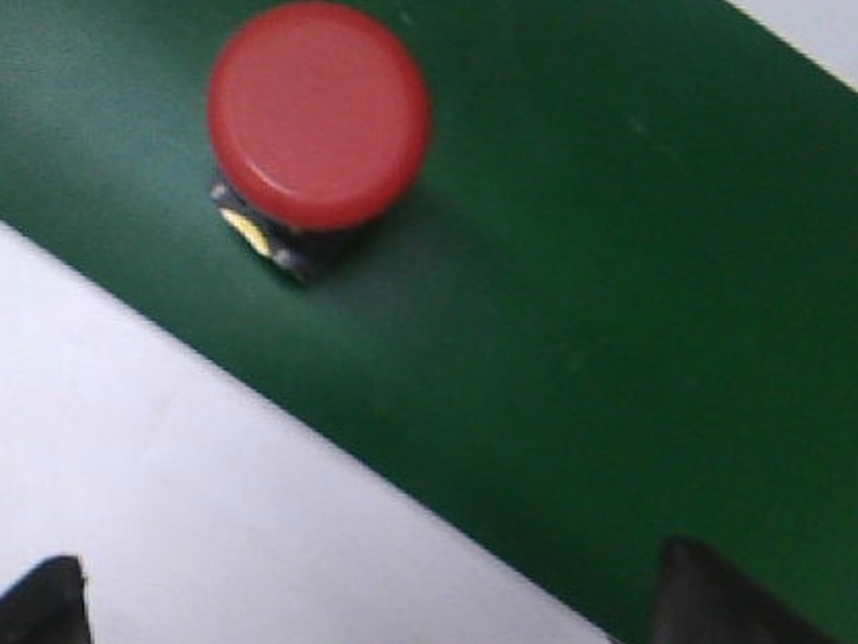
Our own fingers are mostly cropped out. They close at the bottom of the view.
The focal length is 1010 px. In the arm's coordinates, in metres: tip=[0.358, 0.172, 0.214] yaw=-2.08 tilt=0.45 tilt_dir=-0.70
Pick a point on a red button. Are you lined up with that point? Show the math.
Red button: at (317, 95)
Where the gripper would land: (330, 505)
Gap right in the image: about -0.006 m
Gap up in the image: about 0.088 m
Image right, in the arm's axes = (cos(yaw), sin(yaw)) = (cos(-2.08), sin(-2.08)) = (-0.487, -0.873)
Image up, in the arm's axes = (-sin(yaw), cos(yaw)) = (0.873, -0.487)
Move = gap right * image right + gap up * image up = -0.006 * (-0.487, -0.873) + 0.088 * (0.873, -0.487) = (0.080, -0.038) m
Target = tip + move = (0.358, 0.172) + (0.080, -0.038) = (0.438, 0.134) m
Distance to move = sqrt(0.080^2 + (-0.038)^2) = 0.089 m
Lined up (within 0.02 m)? 0.089 >= 0.02, so no
